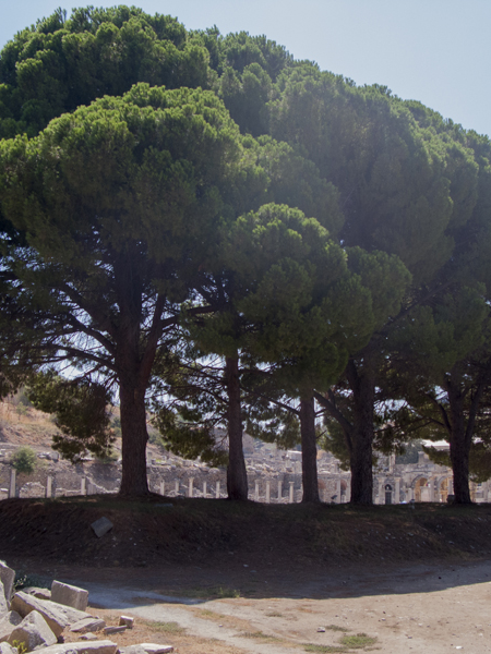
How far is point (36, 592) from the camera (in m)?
7.31
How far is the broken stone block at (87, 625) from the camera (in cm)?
630.9
